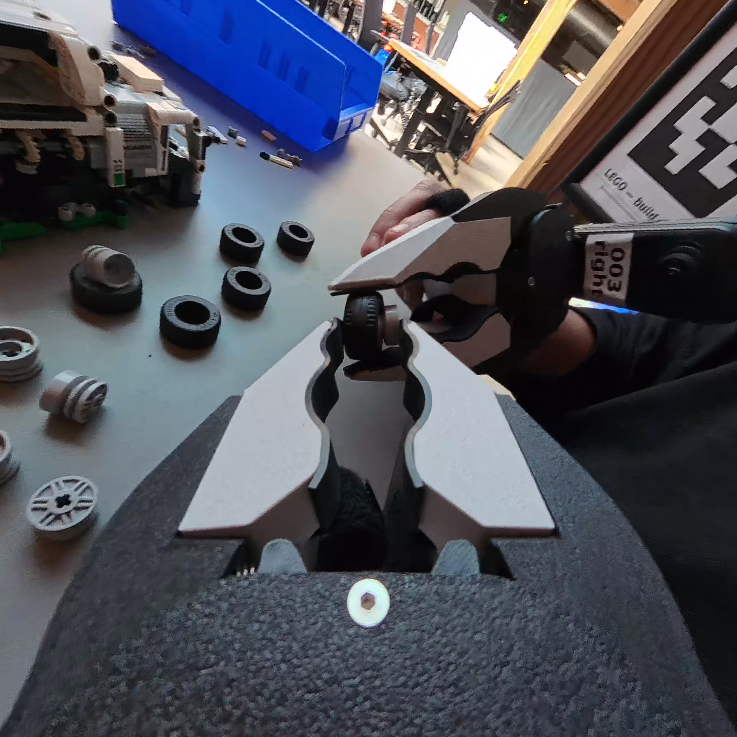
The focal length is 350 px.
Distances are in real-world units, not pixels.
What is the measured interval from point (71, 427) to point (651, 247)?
0.27 metres

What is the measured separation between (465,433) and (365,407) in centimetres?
14.5

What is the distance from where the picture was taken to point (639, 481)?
0.801 feet

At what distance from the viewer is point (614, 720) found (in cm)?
4.0

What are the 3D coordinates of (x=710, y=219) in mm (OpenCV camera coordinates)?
(152, -66, 150)

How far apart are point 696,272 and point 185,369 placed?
0.811 ft

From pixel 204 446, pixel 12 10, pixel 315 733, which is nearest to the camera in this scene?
pixel 315 733

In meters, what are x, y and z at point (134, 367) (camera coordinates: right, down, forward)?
(-0.115, -0.001, 0.172)

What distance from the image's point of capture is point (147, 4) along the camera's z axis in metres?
0.38

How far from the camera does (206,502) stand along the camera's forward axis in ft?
0.22

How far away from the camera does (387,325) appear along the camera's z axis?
0.14 metres

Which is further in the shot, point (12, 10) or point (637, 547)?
point (12, 10)

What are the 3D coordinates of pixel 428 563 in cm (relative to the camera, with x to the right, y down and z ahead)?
(2.9, 9.6, 17.2)

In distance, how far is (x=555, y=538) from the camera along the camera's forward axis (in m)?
0.06

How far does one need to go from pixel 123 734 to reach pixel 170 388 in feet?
0.51

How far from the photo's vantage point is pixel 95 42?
351 mm

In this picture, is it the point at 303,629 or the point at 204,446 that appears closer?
the point at 303,629

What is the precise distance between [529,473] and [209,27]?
21.31 inches

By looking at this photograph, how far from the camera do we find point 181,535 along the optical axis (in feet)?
0.21

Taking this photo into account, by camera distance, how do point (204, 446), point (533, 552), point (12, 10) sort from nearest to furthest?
1. point (533, 552)
2. point (204, 446)
3. point (12, 10)

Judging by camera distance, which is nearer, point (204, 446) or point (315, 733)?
point (315, 733)

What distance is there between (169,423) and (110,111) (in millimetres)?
164

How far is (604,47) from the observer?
4.79 metres
